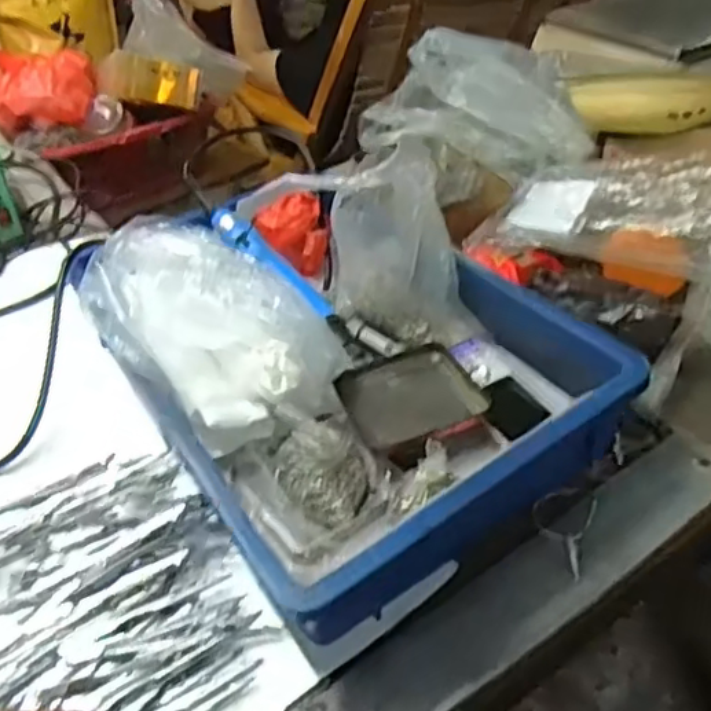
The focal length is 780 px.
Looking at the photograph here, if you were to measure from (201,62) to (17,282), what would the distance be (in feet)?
1.597

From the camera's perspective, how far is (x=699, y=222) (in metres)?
0.676

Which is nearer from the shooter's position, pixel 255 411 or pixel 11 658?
pixel 11 658

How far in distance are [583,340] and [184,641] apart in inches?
13.02

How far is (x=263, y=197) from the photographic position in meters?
0.668

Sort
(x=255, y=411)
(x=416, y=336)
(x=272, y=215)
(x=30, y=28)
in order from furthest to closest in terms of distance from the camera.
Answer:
(x=30, y=28)
(x=272, y=215)
(x=416, y=336)
(x=255, y=411)

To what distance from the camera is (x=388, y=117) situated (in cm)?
106.2

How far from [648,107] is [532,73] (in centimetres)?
20.9

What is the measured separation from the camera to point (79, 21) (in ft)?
3.939

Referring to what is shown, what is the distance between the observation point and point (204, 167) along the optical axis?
1236mm

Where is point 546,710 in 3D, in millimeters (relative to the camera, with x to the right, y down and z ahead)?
(248, 460, 1091)

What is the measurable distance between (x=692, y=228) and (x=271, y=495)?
1.394ft

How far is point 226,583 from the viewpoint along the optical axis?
52.1 cm

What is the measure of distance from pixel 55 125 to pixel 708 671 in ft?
3.871

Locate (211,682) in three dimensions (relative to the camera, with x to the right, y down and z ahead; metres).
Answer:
(-0.085, 0.189, 0.470)

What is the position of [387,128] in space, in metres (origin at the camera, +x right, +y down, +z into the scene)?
(0.044, -0.314, 1.056)

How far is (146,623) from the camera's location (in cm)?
49.5

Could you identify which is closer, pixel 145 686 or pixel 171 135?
pixel 145 686

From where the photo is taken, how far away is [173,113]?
112.3 centimetres

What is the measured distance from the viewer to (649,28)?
118.8 cm

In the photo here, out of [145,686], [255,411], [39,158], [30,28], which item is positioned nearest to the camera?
[145,686]

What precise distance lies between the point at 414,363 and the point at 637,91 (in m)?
0.409

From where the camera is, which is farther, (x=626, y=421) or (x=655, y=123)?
(x=655, y=123)
